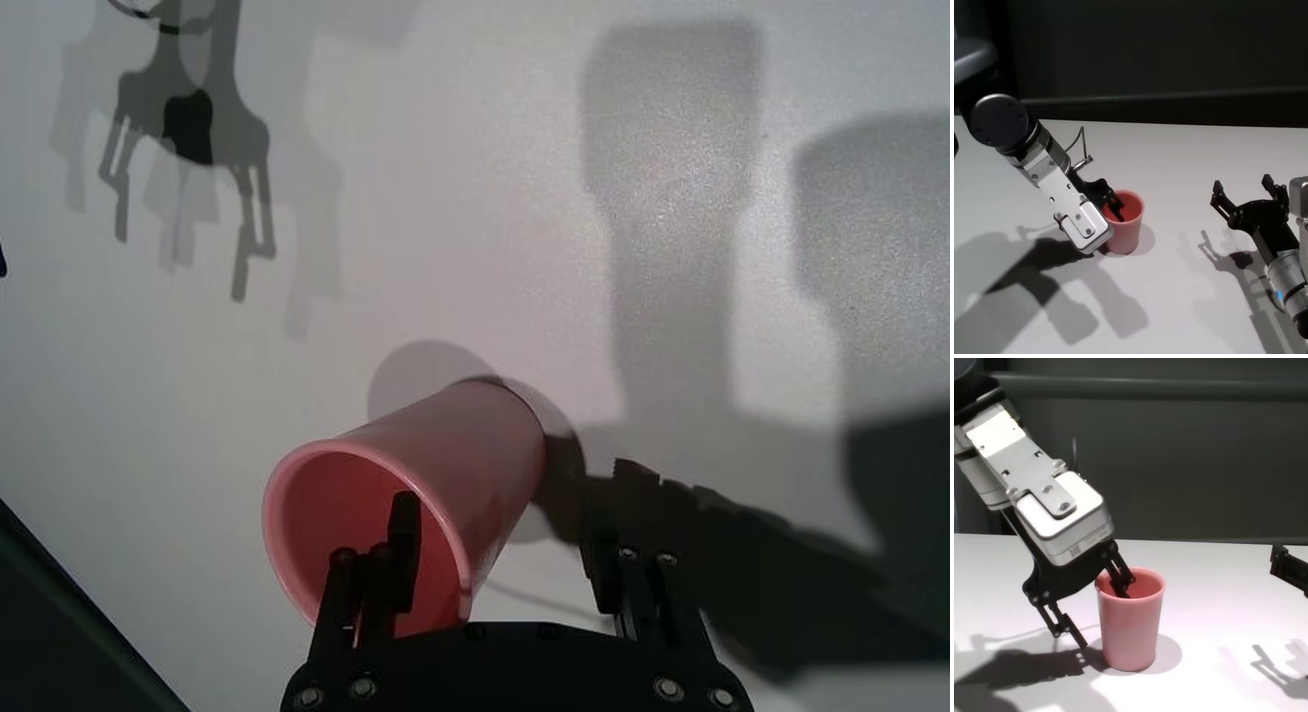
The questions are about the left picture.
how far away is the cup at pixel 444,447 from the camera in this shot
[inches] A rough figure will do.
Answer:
6 inches
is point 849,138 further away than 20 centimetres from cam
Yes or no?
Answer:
no
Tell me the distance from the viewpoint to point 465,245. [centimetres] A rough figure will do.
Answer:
21 centimetres
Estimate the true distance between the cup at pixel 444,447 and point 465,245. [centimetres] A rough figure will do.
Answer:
8 centimetres
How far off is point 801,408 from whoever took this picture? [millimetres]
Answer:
172 millimetres
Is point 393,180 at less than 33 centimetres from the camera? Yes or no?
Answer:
yes
